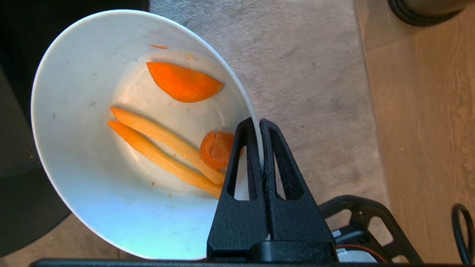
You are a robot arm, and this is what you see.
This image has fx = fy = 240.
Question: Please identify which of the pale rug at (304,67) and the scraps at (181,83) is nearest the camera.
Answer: scraps

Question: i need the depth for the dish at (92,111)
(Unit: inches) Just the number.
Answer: 5.7

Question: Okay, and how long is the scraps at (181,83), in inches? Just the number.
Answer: 1.6

